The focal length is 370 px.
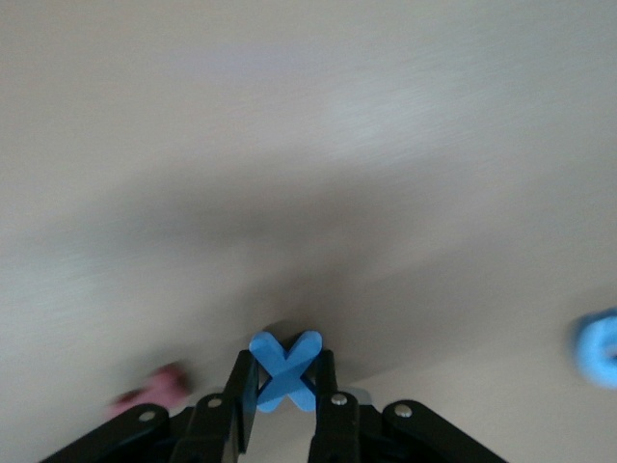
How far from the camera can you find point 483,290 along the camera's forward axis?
0.495 feet

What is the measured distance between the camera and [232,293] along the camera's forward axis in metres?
0.153

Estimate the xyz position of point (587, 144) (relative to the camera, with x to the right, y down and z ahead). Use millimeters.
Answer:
(106, -34, 141)

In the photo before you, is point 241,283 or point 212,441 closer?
point 212,441

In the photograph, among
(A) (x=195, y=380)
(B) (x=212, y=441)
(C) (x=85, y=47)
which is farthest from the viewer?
(A) (x=195, y=380)

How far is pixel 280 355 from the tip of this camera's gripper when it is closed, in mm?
22

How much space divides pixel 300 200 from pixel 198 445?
8.9cm

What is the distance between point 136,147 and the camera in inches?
5.72

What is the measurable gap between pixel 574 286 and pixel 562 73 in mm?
83

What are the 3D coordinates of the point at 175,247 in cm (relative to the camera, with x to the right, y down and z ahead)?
(-5.5, 0.6, 15.1)

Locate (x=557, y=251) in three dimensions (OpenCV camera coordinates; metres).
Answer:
(0.099, 0.007, 0.148)

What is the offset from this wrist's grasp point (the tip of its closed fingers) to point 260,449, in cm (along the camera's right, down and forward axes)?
(-1.1, 3.6, 0.0)

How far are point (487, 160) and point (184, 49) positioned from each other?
0.123 metres

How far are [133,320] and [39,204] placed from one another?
6.0cm

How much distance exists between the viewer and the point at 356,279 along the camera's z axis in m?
0.151

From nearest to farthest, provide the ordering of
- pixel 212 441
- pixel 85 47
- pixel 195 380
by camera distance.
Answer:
1. pixel 212 441
2. pixel 85 47
3. pixel 195 380

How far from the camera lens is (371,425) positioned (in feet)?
0.363

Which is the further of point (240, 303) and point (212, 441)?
point (240, 303)

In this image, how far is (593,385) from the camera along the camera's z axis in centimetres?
15.6

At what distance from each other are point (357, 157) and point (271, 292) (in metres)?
0.064

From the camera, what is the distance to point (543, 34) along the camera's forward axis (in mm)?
136

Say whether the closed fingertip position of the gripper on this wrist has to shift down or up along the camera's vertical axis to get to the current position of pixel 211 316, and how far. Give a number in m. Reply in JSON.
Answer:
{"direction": "up", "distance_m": 0.025}

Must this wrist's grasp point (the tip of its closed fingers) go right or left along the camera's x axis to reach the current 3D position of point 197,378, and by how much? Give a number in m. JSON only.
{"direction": "left", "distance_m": 0.038}

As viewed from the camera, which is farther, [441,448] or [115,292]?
[115,292]

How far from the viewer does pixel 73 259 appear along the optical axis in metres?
0.153

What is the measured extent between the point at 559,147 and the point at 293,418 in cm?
15.4

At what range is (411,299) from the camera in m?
0.152
